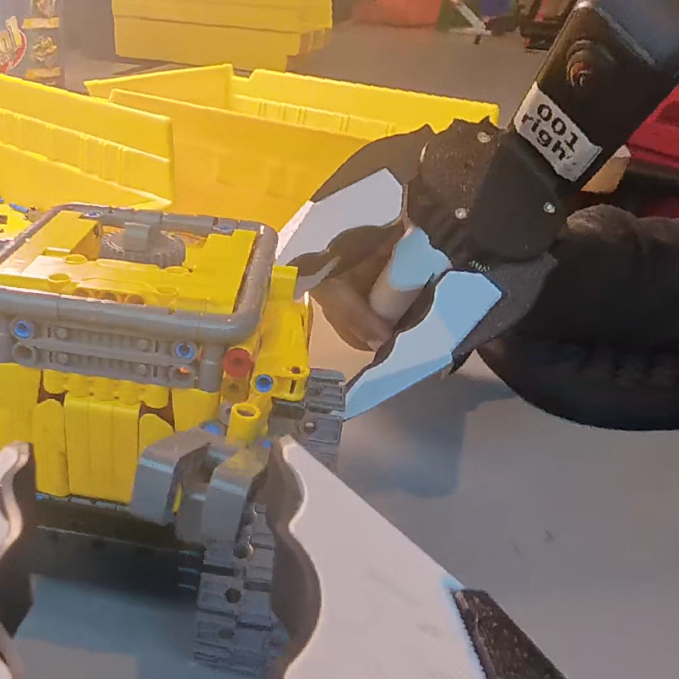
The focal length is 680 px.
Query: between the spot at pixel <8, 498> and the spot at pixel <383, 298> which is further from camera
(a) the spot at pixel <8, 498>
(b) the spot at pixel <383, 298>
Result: (b) the spot at pixel <383, 298>
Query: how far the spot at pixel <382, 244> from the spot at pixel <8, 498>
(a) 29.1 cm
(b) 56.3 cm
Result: (a) 29.1 cm
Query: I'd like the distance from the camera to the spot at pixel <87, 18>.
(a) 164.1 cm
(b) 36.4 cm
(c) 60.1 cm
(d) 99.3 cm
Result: (d) 99.3 cm
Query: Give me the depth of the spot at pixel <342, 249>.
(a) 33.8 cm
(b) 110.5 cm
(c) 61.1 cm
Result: (a) 33.8 cm
